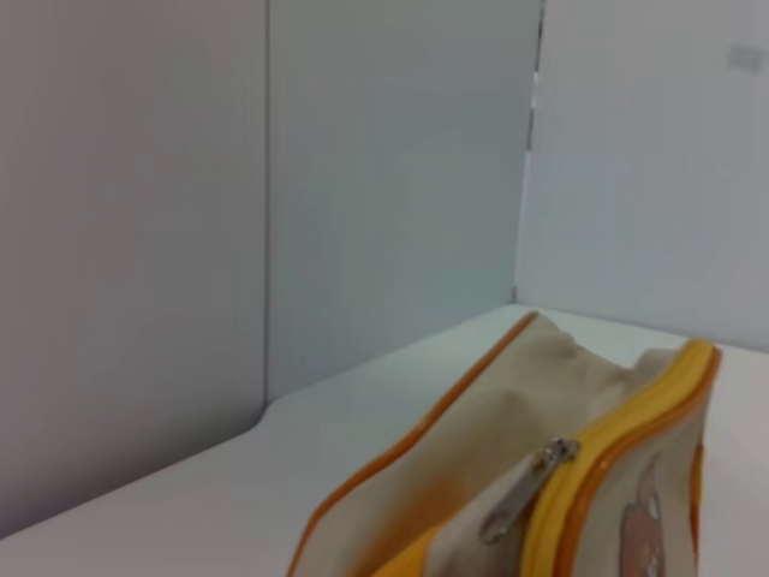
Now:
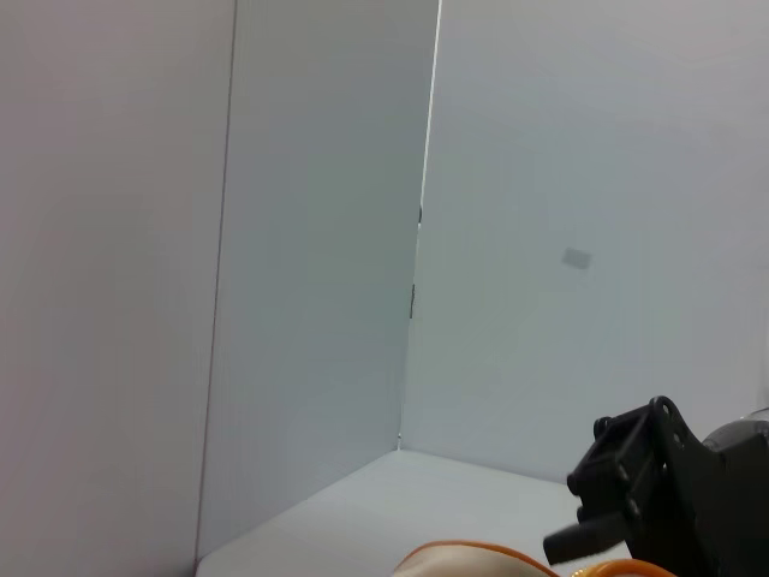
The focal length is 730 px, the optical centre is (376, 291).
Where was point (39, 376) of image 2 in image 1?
[29, 166]
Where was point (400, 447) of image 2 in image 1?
[516, 301]
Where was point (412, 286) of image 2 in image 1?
[531, 112]
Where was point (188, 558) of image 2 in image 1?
[256, 401]
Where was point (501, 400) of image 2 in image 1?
[638, 245]
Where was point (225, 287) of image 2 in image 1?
[280, 82]
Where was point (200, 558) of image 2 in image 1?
[270, 400]
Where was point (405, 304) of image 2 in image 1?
[522, 134]
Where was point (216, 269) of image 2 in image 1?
[266, 57]
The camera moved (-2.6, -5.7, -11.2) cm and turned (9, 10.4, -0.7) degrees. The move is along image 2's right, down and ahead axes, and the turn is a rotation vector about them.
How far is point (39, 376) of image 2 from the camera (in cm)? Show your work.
In image 1: (29, 166)
Lens distortion: small
With the camera's turn undone = (29, 166) rotated by (-9, -10.4, 0.7) degrees = (-143, 269)
Disparity in x = -143 - 39 = -182 px
Pixels from centre = -143 - 376 = -519 px
Depth = (focal length * move right - pixels from centre * move ahead) / disparity = (730 * (-2.6) - (-519) * (-11.2)) / (-182) = (-1898 - 5812.8) / (-182) = -7710.8 / (-182) = 42.4 cm
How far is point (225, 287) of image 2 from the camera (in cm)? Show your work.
In image 1: (280, 82)
Lens distortion: small
With the camera's turn undone = (280, 82) rotated by (-9, -10.4, 0.7) degrees = (148, 194)
Disparity in y = 194 - 287 = -93 px
Pixels from centre = 194 - 291 = -97 px
Depth = (focal length * move down - pixels from centre * move ahead) / disparity = (730 * (-5.7) - (-97) * (-11.2)) / (-93) = (-4161 - 1086.4) / (-93) = -5247.4 / (-93) = 56.4 cm
